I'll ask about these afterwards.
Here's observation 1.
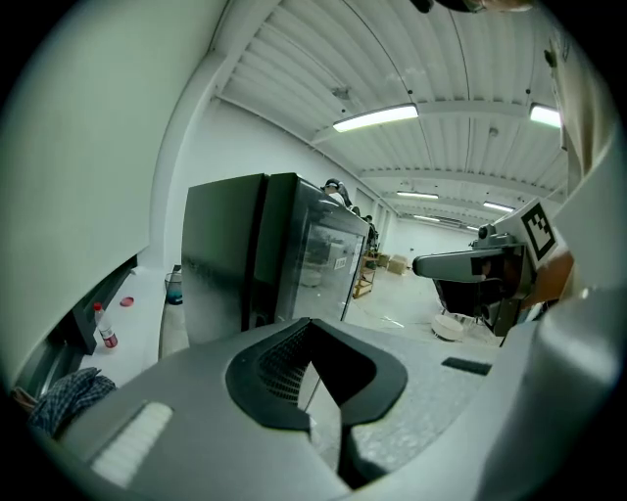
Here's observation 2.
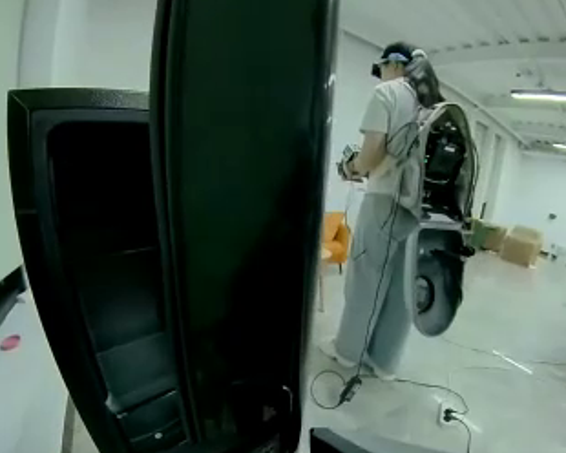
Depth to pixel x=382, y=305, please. 1.25 m.
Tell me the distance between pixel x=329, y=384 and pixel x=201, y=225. 1.40 m.
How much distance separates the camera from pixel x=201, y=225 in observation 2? 0.09 m.
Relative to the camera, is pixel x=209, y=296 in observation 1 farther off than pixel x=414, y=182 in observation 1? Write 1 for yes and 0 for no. 0
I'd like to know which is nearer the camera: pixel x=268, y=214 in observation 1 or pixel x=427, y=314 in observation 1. Pixel x=268, y=214 in observation 1.
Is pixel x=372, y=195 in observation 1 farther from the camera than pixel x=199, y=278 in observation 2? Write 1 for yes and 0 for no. 1
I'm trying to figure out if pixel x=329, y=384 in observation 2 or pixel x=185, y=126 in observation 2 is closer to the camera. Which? Pixel x=185, y=126 in observation 2.
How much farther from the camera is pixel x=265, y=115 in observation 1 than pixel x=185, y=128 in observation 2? 1.85 m.
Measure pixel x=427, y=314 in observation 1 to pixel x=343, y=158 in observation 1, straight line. 3.88 m.
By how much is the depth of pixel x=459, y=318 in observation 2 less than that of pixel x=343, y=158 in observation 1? 1.36 m.
